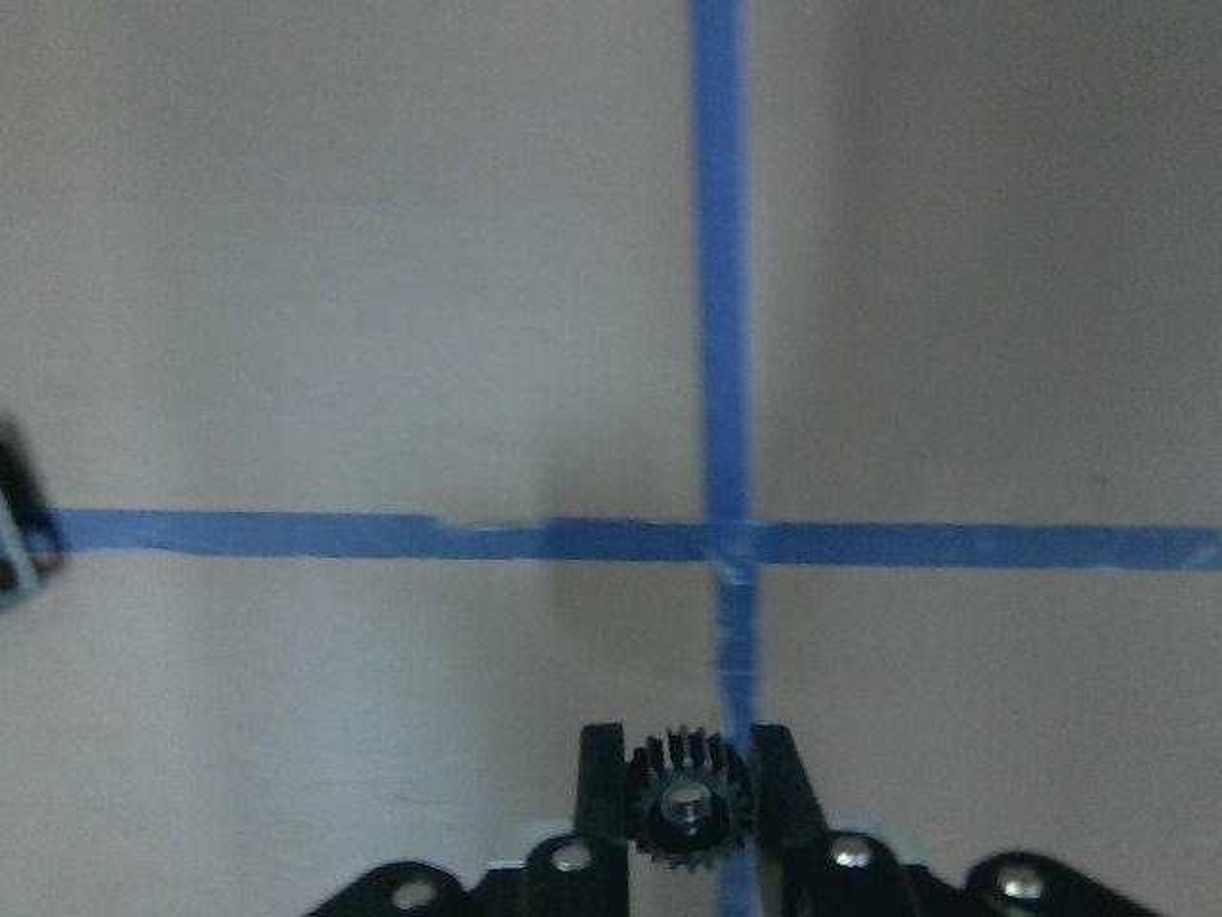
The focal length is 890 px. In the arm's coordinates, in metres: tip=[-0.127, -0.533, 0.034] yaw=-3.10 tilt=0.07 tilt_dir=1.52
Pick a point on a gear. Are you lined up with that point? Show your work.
Gear: at (690, 788)
Going straight down, the gripper lands at: (672, 677)
Offset right in the picture ≈ -0.001 m
Offset up in the picture ≈ 0.011 m (measured in the arm's xy plane; from this camera angle, the point appears below the landing spot)
Picture right, in the arm's axes = (cos(yaw), sin(yaw)) = (cos(-3.10), sin(-3.10)) = (-0.999, -0.042)
Picture up, in the arm's axes = (-sin(yaw), cos(yaw)) = (0.042, -0.999)
Move = offset right · picture right + offset up · picture up = -0.001 · (-0.999, -0.042) + 0.011 · (0.042, -0.999) = (0.001, -0.011) m
Goal = tip + move = (-0.127, -0.533) + (0.001, -0.011) = (-0.126, -0.544) m
Length of the move = √(0.001² + (-0.011)²) = 0.011 m
Lined up (within 0.02 m)? 0.011 < 0.02, so yes
